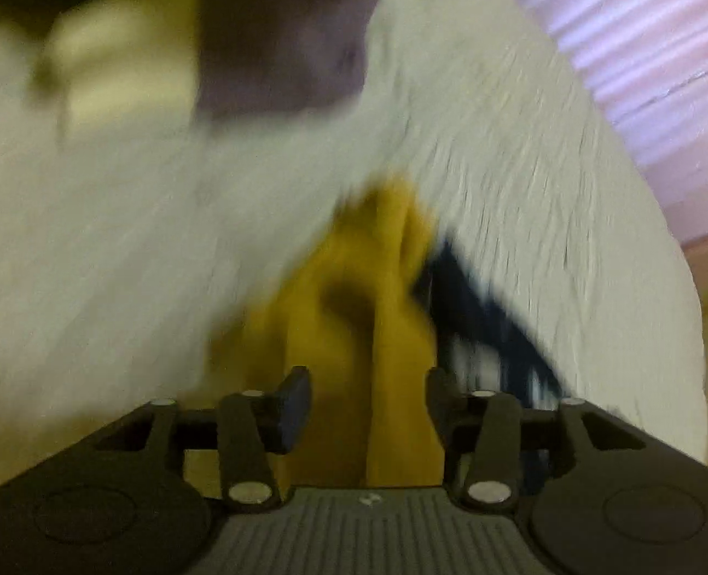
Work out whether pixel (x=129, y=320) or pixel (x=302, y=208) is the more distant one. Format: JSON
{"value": "pixel (x=302, y=208)"}
